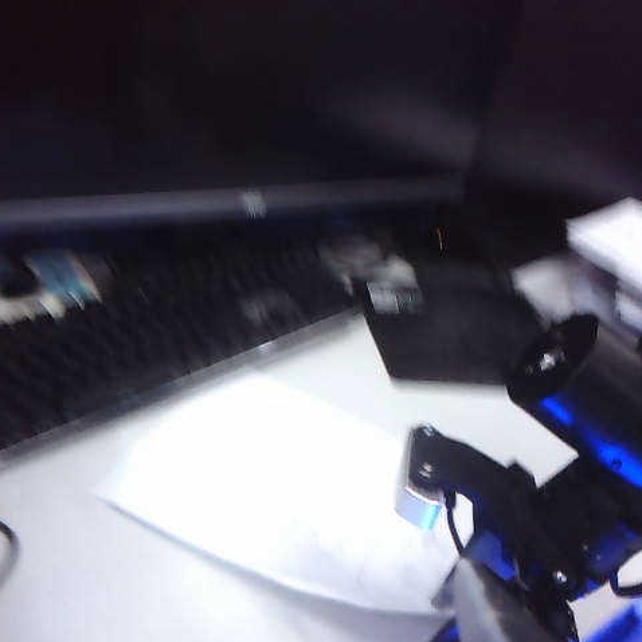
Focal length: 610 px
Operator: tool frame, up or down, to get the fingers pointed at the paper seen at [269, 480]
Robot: down
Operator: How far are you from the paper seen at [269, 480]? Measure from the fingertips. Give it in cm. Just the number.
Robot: 42.1
